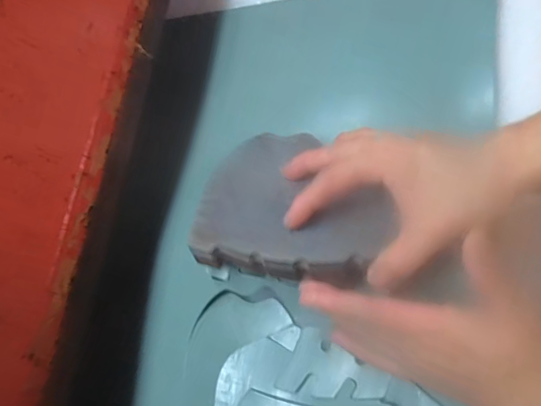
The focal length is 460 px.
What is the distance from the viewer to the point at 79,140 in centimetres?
34.5

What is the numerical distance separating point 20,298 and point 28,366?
0.152ft

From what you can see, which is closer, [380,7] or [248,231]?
[248,231]

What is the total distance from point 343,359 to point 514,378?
109 millimetres

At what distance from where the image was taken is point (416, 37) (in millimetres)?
404

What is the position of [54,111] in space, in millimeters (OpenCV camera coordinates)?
(-152, -64, 325)

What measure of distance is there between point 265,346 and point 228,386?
0.128 ft

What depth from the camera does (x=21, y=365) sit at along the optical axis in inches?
11.80

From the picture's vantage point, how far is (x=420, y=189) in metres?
0.25

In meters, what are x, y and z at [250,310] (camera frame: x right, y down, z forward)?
(-0.015, 0.080, 0.341)

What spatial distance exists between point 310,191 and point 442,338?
109 mm

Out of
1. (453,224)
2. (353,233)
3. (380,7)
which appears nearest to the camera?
(453,224)

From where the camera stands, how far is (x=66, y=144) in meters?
0.33

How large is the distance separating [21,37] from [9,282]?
159 millimetres

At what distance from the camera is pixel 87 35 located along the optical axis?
13.91 inches

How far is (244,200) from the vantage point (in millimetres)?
325

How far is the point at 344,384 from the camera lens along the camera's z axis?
0.30m

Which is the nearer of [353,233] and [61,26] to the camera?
[353,233]

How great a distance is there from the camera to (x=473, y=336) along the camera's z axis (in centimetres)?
23.1

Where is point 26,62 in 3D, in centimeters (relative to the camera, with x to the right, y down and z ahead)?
(-16.1, -9.2, 30.6)

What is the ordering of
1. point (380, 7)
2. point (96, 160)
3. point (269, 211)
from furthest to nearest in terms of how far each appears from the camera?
1. point (380, 7)
2. point (96, 160)
3. point (269, 211)

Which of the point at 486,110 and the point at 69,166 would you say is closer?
the point at 69,166

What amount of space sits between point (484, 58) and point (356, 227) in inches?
8.07
